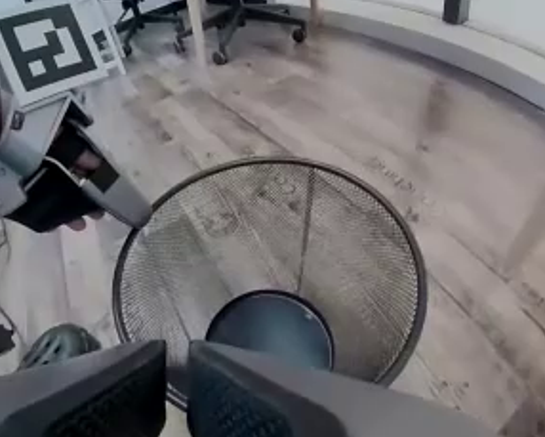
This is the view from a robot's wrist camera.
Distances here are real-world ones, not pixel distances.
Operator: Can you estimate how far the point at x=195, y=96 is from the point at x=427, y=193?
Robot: 0.787 meters
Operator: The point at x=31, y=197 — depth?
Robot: 0.167 meters
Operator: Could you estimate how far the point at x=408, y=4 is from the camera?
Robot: 1.241 meters
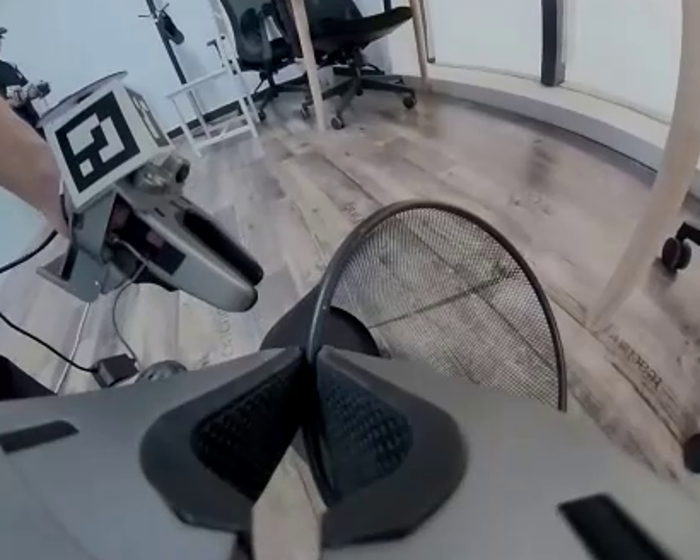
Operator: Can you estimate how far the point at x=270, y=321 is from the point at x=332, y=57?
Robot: 1.384 meters
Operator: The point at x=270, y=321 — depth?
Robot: 0.511 meters
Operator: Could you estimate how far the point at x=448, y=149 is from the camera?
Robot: 0.780 meters
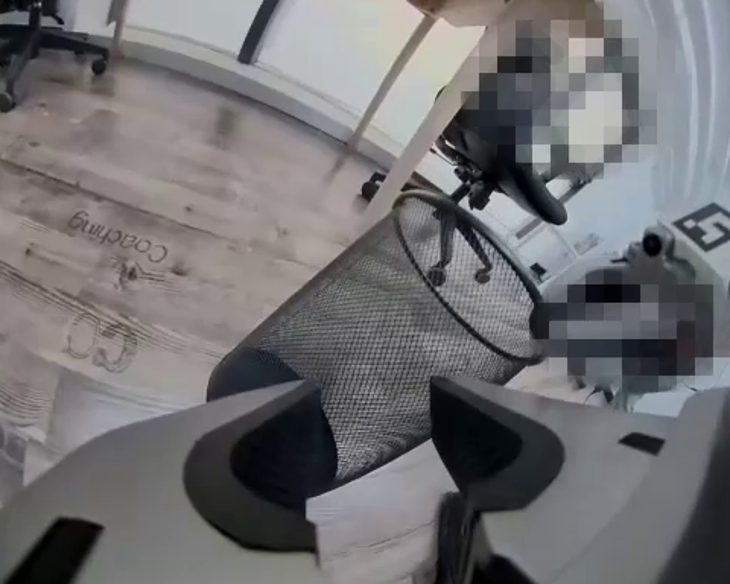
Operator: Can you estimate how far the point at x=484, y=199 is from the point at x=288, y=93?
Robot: 0.948 meters
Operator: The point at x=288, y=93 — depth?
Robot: 0.769 meters
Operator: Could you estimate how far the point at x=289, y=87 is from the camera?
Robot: 0.827 meters
